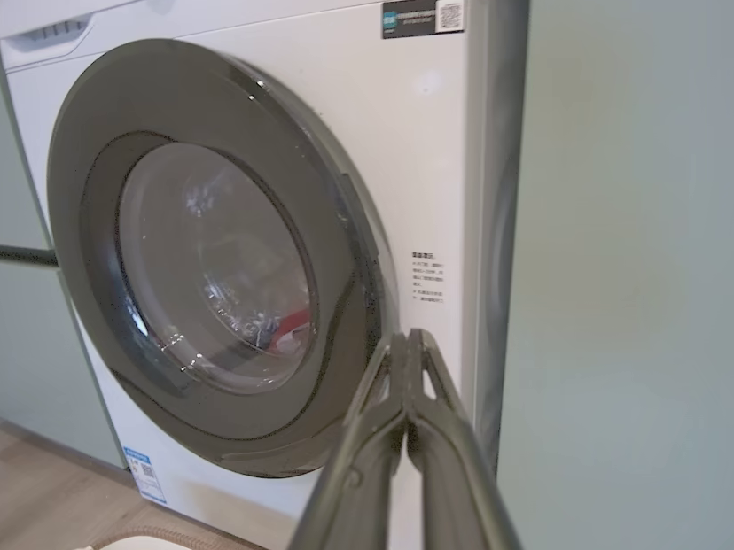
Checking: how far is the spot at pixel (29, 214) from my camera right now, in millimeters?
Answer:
It's roughly 649 millimeters from the lens.
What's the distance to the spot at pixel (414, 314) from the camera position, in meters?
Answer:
Estimated at 0.405 meters.
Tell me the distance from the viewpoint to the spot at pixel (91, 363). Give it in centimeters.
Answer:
71.7 centimeters or so.
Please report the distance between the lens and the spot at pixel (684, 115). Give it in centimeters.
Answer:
The depth is 27.1 centimeters.
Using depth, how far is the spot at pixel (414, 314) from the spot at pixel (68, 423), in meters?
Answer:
I get 0.770 meters.
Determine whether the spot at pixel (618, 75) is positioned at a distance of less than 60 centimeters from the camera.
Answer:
yes
